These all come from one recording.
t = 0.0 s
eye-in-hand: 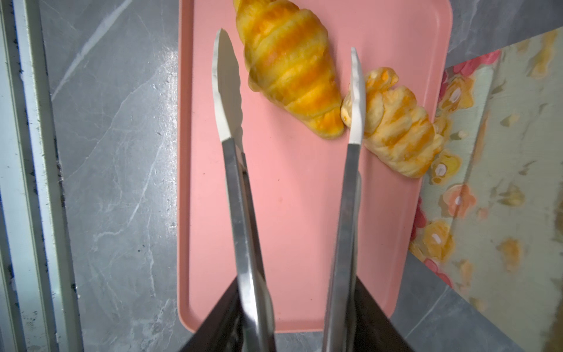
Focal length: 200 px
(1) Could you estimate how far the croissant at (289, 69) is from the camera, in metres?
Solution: 0.161 meters
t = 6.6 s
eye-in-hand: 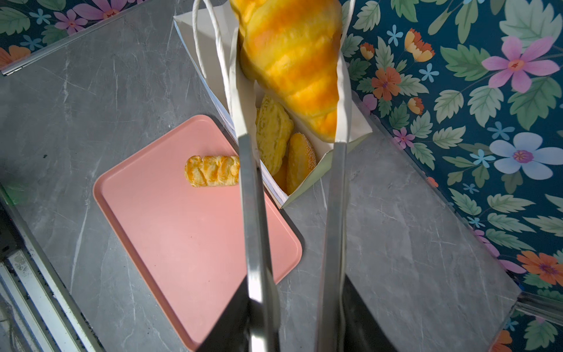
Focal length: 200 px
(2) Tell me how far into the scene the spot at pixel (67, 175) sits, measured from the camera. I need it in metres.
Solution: 0.402 meters
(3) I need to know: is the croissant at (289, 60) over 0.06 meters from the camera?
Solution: Yes
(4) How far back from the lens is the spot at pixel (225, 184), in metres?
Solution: 0.404 meters
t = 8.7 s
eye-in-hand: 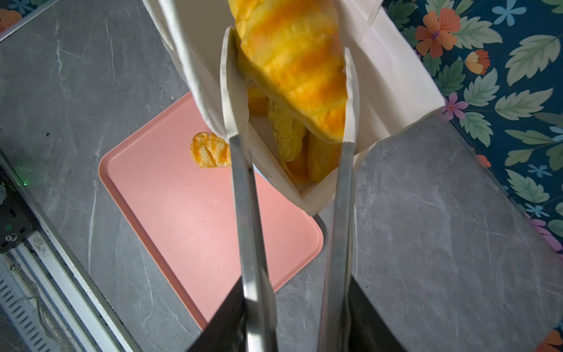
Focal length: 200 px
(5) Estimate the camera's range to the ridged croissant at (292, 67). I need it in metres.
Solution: 0.114 meters
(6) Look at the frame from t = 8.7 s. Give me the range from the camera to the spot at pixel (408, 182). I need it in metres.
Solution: 0.400 meters
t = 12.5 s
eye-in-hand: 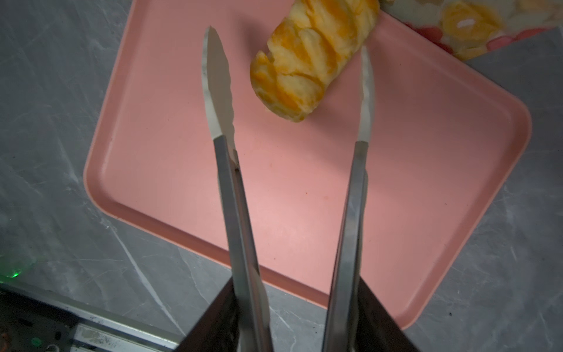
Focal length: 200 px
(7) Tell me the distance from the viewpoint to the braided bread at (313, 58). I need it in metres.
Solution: 0.149 meters
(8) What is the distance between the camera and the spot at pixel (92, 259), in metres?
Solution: 0.218 meters
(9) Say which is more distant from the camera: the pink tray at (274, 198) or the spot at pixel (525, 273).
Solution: The spot at pixel (525, 273)
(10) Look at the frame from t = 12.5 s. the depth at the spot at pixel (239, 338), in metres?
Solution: 0.074 meters
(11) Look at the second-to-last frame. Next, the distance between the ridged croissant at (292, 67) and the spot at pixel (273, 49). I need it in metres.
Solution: 0.015 meters
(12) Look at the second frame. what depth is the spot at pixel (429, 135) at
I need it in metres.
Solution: 0.451 meters
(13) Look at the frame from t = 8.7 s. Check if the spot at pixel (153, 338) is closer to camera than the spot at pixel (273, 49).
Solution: No
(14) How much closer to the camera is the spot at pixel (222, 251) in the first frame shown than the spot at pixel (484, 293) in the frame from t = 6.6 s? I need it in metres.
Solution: 0.229 meters
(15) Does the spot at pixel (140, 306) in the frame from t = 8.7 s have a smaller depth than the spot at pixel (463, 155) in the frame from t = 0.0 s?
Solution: No
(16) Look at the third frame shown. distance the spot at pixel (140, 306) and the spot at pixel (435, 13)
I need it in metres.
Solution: 0.710 meters
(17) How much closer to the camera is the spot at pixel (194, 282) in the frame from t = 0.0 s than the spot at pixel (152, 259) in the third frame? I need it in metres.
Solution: 0.139 meters
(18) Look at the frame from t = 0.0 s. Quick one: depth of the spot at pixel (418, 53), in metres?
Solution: 0.218 meters
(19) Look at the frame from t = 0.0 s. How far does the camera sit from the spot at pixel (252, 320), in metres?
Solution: 0.069 meters
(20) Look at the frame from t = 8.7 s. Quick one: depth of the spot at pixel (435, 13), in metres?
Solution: 0.332 meters
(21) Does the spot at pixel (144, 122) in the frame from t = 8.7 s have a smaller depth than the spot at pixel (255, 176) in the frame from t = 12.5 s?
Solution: No
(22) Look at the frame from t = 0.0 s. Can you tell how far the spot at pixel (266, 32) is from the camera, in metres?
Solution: 0.157 meters
